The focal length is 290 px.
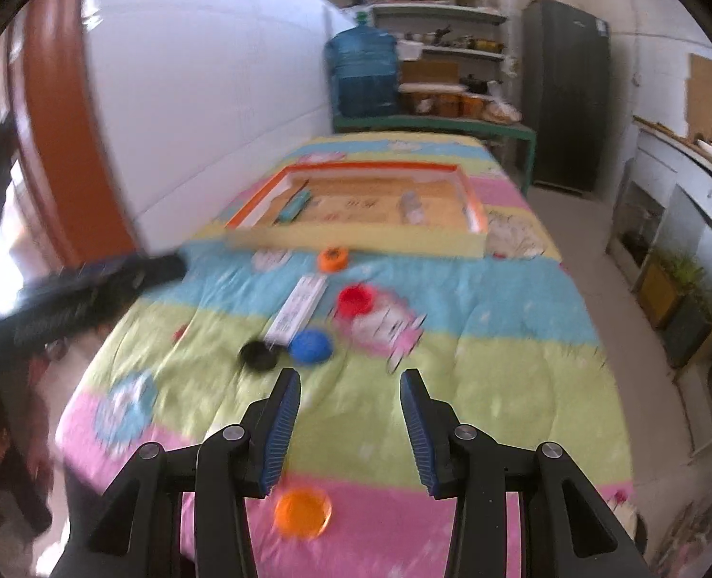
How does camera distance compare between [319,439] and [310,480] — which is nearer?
[310,480]

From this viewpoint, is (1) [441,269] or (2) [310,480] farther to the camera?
(1) [441,269]

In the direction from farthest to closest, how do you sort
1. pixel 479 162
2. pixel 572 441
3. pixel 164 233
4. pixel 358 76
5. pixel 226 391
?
pixel 358 76, pixel 479 162, pixel 164 233, pixel 226 391, pixel 572 441

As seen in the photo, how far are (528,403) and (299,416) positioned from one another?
161mm

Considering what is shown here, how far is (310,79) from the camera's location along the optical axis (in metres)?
0.771

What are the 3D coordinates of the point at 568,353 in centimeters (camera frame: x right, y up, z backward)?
(18.0, -5.3, -19.7)

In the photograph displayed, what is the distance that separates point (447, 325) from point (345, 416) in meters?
0.112

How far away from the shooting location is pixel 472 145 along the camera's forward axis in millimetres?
676

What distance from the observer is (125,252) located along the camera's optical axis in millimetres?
285

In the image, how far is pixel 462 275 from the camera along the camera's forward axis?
0.279 metres

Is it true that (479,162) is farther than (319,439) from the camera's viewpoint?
Yes

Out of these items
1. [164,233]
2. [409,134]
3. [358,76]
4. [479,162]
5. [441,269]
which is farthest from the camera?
[358,76]

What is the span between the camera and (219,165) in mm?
448

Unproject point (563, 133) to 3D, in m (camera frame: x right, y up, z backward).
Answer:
(1.437, 1.093, -1.457)

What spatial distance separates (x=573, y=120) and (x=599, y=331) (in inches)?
61.20

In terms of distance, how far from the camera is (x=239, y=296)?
27.9 cm

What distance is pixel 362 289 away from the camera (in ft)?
0.847

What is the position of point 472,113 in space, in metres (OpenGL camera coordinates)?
(0.467, 0.707, -0.966)

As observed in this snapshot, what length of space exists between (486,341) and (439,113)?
1.101 meters

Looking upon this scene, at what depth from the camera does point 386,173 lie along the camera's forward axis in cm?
47.0

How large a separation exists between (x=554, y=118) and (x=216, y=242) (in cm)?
215.5

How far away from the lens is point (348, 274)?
0.291 m

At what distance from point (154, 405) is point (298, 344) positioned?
5.34 inches
